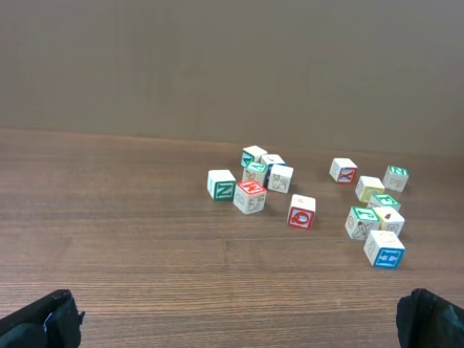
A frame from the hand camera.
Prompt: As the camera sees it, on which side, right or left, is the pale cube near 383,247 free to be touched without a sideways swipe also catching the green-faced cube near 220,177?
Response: Right

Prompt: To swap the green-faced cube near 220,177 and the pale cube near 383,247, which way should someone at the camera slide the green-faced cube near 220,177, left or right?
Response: Right

